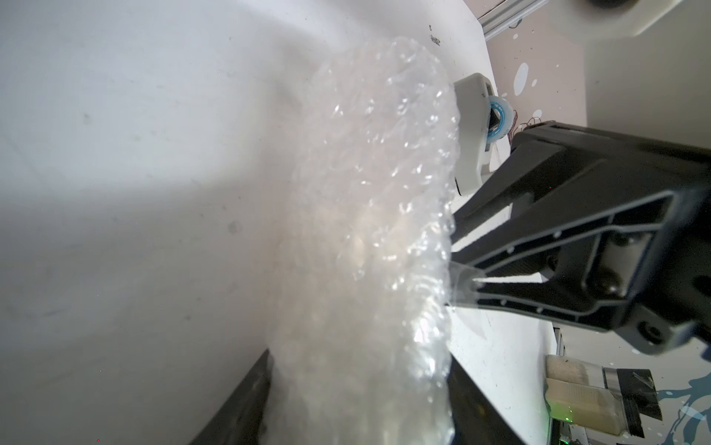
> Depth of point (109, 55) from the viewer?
3.0 in
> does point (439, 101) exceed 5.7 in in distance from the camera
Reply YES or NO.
NO
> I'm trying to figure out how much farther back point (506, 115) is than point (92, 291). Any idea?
7.9 in
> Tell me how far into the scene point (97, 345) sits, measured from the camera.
2.7 in
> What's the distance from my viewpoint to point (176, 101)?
3.5 in
